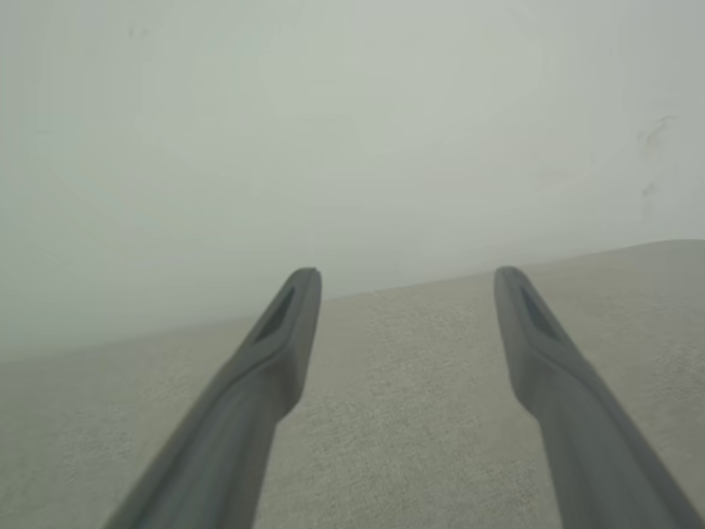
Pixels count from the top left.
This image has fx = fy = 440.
Input: Which is further into the scene, point 7,271 or point 510,236?
Output: point 510,236
Input: For point 181,131 and point 546,187, which is farther from the camera?
Output: point 546,187
Input: depth from camera for point 693,474
Output: 9.0 inches
Input: So how far away from us is point 97,117 in this picture?
Output: 19.0 inches
